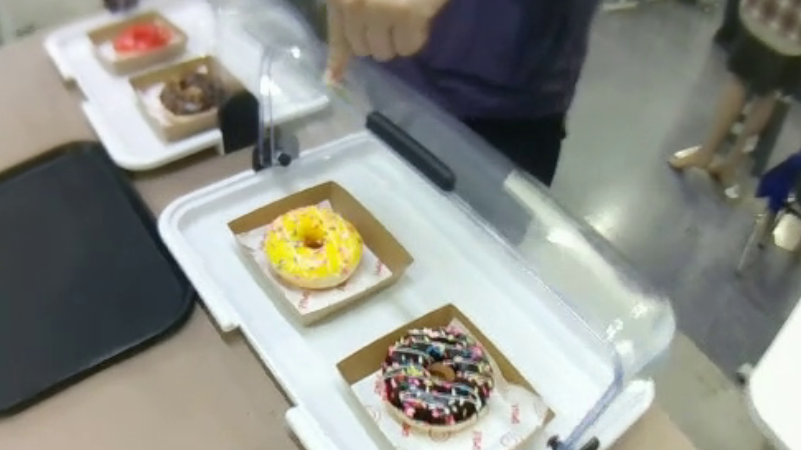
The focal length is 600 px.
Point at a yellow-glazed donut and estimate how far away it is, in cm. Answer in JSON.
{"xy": [313, 251], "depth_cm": 55.8}
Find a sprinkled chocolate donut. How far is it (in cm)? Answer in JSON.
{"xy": [439, 383], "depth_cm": 47.2}
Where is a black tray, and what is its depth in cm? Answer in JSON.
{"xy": [53, 277], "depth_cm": 56.0}
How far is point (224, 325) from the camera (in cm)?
51.1
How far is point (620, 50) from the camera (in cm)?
297.4
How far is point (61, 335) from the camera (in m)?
0.519
